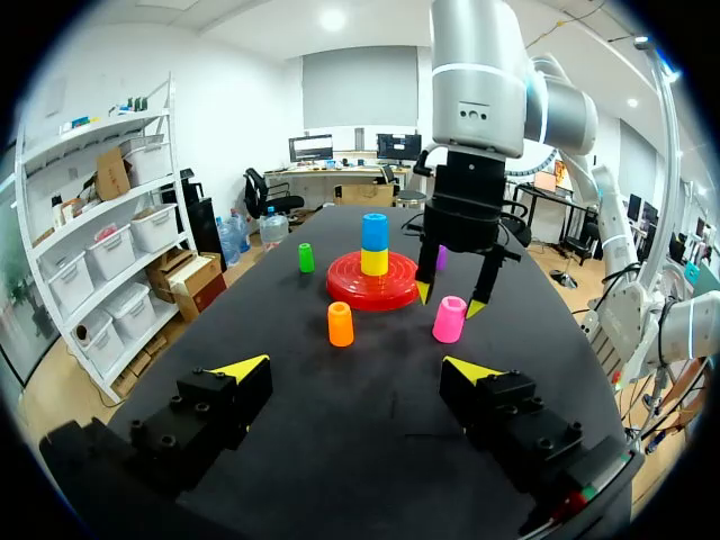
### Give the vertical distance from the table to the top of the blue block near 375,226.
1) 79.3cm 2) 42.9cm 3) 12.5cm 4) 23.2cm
3

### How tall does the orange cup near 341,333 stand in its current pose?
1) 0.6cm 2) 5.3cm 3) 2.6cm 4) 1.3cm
2

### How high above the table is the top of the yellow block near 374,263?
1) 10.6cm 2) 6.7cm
2

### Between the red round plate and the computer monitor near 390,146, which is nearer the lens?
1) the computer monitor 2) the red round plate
2

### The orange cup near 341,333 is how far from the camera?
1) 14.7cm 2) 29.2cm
2

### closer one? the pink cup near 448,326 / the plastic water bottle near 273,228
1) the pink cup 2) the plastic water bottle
1

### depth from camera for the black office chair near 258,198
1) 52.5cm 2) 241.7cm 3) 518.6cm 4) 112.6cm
2

